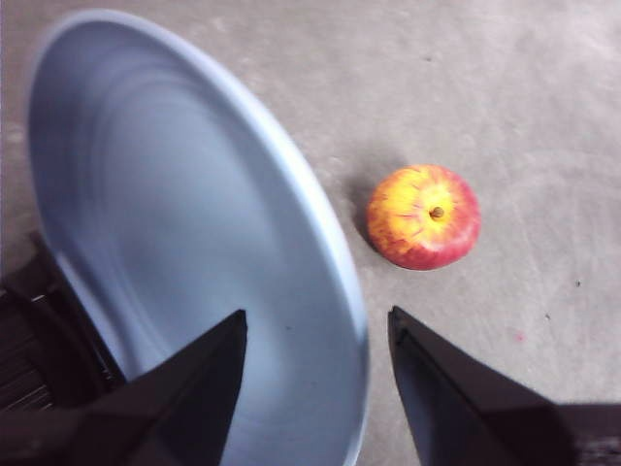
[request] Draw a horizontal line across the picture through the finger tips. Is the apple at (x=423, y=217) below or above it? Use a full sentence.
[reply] In the picture, the apple at (x=423, y=217) is above the finger tips.
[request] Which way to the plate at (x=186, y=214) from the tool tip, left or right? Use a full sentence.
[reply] To bring the tool in line with the plate at (x=186, y=214), nudge it left.
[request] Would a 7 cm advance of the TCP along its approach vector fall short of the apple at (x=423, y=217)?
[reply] Yes.
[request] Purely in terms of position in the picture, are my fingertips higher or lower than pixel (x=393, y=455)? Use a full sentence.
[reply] In the picture, the fingertips appear higher than pixel (x=393, y=455).
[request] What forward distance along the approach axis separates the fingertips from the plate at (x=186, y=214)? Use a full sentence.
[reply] The axial distance from the jaws to the plate at (x=186, y=214) is 6.4 cm.
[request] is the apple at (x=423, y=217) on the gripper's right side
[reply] Yes.
